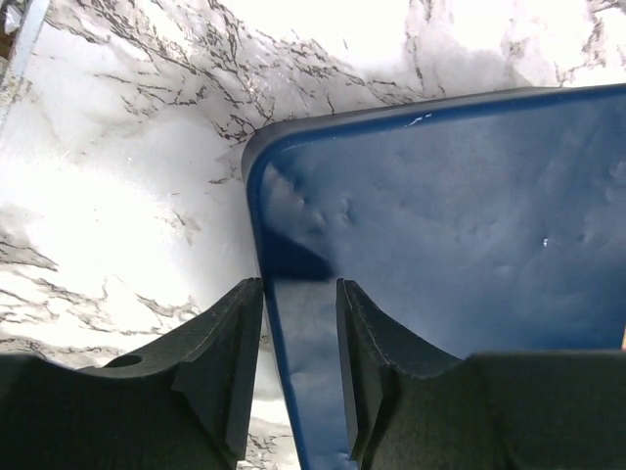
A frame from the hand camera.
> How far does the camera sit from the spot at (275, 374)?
24.6 centimeters or so.
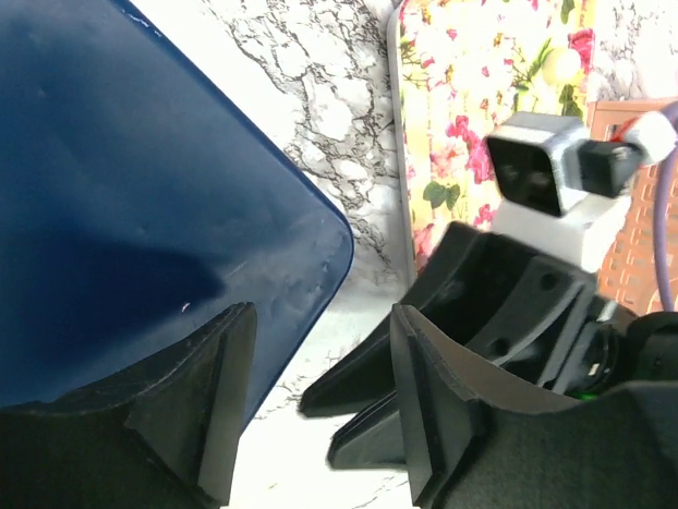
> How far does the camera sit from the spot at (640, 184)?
37.8 centimeters or so.
